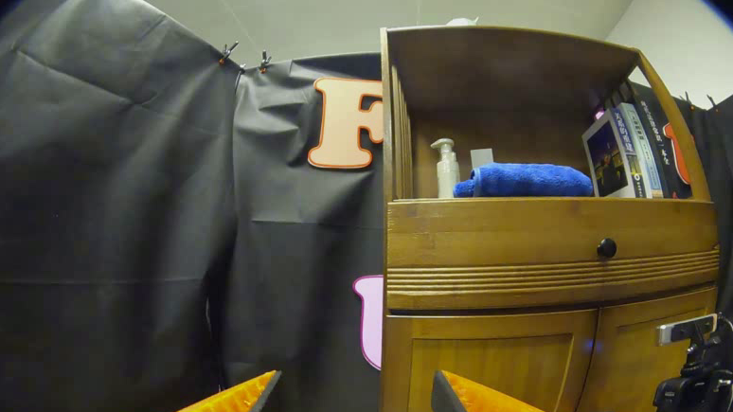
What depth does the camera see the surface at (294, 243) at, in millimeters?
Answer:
About 630 mm.
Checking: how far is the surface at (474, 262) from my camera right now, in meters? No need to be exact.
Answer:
About 0.32 m.
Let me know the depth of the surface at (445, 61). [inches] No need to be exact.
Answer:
About 22 in.
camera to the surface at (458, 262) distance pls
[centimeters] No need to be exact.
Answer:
About 32 cm.
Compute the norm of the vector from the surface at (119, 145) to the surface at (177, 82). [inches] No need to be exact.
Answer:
About 10 in.
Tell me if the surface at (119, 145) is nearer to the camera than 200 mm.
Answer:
No.
